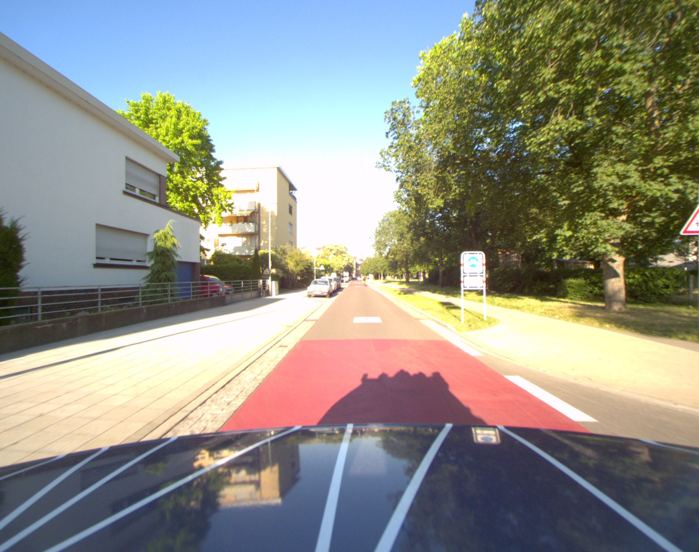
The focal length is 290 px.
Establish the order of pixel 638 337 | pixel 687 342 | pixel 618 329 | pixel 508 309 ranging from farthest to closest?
pixel 508 309
pixel 618 329
pixel 638 337
pixel 687 342

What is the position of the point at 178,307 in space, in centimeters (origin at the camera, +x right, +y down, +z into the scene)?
(-631, 114, 1074)

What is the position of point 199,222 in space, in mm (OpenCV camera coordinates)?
(-9167, -3269, 17859)

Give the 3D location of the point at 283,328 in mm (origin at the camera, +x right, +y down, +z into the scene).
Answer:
(-2234, 1775, 9807)

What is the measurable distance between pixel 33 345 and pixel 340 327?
7374 millimetres

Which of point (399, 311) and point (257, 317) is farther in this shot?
point (399, 311)

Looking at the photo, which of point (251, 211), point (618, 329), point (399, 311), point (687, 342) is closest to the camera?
point (687, 342)

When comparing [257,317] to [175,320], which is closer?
[175,320]

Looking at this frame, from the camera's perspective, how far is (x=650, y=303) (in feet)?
37.1

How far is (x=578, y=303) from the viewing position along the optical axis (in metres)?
12.5

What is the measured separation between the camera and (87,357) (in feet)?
19.3

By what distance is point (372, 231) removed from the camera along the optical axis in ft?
158

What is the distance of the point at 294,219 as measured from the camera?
4508cm

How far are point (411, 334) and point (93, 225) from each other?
11.9 meters

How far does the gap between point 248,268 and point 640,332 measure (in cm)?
2123

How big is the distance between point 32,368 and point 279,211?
111 ft

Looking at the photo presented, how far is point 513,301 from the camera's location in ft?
46.9

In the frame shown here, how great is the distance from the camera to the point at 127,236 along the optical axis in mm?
12451

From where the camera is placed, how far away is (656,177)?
330 inches

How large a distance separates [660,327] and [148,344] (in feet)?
42.0

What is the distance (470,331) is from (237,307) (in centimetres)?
1109

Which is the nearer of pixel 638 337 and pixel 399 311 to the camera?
pixel 638 337

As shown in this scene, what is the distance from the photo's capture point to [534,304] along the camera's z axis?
12999 millimetres
